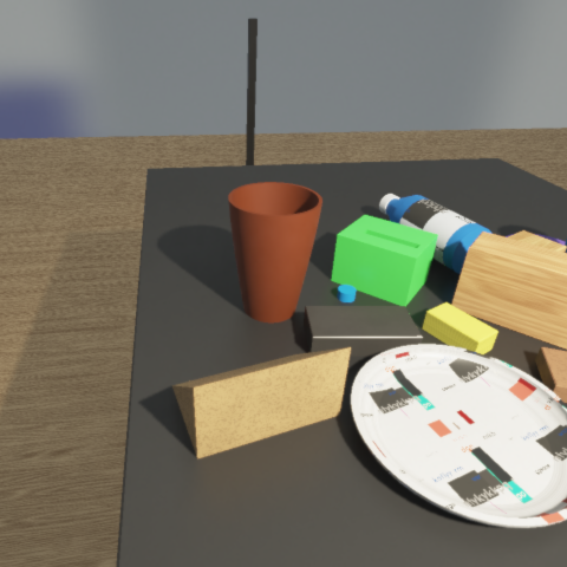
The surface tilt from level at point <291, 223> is 86°.
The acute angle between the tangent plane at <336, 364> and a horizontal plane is 90°.
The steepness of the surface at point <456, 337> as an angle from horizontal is 89°.
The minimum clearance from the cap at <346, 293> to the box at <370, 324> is 39 millimetres.
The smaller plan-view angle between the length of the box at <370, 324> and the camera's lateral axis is 5°.
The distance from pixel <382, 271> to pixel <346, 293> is 45 millimetres.
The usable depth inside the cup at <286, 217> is 118 millimetres.
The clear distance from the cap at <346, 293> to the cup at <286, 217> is 49 millimetres.
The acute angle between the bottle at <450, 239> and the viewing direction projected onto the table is 28°.
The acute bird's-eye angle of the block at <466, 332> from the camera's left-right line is 53°.
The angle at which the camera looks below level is 31°.
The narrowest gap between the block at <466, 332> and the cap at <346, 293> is 78 millimetres.
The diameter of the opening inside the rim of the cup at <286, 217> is 81 millimetres.
